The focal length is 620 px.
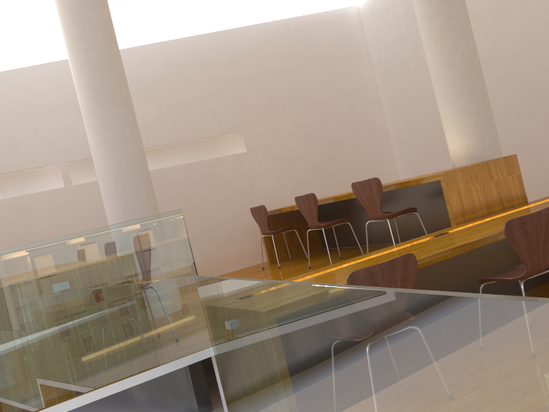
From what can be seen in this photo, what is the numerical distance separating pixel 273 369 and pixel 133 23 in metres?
5.81

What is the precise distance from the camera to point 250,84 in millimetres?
7793

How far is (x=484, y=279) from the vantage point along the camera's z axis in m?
3.27

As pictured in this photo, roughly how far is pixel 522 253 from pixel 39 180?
5.33m

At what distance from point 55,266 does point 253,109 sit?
504 centimetres

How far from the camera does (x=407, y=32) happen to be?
7.90 m

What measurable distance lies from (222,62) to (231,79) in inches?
9.4

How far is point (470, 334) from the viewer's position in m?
1.31

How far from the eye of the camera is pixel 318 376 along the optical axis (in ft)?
6.96

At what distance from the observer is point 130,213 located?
5.06 m

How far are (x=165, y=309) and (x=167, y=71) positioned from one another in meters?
4.62

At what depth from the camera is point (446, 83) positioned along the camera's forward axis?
16.9ft

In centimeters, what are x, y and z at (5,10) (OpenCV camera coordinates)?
(-276, -200, 639)

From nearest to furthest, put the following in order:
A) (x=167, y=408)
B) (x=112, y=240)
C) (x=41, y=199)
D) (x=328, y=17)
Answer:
(x=112, y=240)
(x=167, y=408)
(x=41, y=199)
(x=328, y=17)

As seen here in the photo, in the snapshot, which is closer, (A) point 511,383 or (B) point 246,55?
(A) point 511,383

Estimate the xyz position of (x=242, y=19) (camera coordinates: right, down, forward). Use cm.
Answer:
(-41, -242, 798)

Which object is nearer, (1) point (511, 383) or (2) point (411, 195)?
(1) point (511, 383)

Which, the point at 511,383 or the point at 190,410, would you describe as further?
the point at 190,410

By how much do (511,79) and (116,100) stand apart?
4218 mm

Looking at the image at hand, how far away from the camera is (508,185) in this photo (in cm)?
455

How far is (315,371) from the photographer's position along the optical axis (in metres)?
2.13

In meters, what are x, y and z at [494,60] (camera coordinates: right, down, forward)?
(2.46, -1.62, 6.79)

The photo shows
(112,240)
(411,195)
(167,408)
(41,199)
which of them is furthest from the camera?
(41,199)
